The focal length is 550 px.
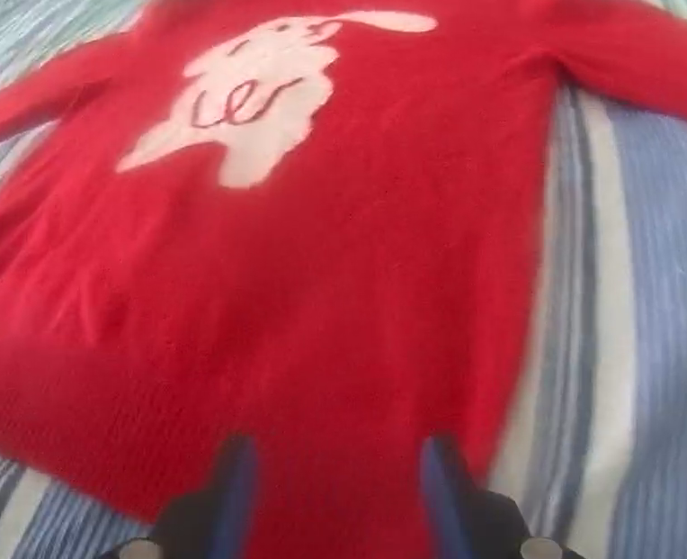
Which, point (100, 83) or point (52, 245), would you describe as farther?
point (100, 83)

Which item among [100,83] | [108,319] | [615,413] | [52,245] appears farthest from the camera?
[100,83]

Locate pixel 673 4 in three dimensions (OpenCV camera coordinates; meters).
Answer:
(0.249, -0.210, 0.328)

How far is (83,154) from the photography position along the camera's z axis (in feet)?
1.085

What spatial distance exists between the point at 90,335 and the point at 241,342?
72 millimetres

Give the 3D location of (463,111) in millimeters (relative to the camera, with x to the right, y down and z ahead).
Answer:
(60, -85, 267)

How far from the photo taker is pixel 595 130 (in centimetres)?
25.2

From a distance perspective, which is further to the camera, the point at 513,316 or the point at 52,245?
the point at 52,245

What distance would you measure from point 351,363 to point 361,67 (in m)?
0.207

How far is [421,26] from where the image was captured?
0.338 metres

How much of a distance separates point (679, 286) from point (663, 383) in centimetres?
4.4

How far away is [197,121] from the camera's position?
0.319 metres

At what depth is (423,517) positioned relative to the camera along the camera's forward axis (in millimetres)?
147

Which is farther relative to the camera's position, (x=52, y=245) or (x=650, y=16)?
(x=650, y=16)

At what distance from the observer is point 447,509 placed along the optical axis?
9.4 cm

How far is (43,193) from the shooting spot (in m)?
0.313

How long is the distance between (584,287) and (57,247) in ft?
0.827

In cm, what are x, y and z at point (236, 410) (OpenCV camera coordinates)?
(-3.6, 4.4, 18.0)

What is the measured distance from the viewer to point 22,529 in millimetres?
168

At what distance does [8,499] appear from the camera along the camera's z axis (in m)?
0.177

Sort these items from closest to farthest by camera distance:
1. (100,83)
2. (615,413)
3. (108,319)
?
(615,413), (108,319), (100,83)

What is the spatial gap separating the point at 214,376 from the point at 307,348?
1.35 inches

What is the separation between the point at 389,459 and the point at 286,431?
0.035m
